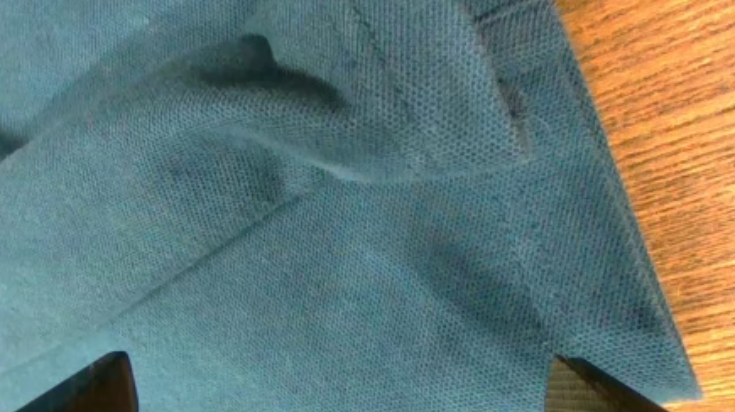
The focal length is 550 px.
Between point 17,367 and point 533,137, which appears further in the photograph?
point 17,367

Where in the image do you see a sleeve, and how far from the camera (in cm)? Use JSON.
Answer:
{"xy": [359, 65], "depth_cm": 11.5}

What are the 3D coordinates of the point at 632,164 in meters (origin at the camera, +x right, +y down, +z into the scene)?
(0.058, -0.009, 0.120)

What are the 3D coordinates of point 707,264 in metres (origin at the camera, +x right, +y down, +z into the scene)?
(0.074, 0.013, 0.122)

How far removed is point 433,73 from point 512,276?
0.053 m

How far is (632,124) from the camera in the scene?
0.117 meters

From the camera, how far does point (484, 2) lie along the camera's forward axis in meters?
0.109

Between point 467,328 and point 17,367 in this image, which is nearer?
point 467,328

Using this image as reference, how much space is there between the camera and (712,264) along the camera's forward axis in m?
0.121

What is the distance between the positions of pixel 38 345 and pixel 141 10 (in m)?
0.121

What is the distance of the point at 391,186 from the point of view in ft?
0.435

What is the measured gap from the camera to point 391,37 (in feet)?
0.363

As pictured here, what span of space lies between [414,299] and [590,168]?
53 mm

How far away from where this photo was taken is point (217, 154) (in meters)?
0.139

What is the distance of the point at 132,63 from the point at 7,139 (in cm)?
5.6

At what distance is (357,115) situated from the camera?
118 mm

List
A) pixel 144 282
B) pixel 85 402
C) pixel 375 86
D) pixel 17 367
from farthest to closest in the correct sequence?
pixel 17 367, pixel 144 282, pixel 375 86, pixel 85 402

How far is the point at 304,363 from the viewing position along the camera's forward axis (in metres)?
0.157

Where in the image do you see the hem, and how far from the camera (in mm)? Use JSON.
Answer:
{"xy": [580, 233], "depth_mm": 125}
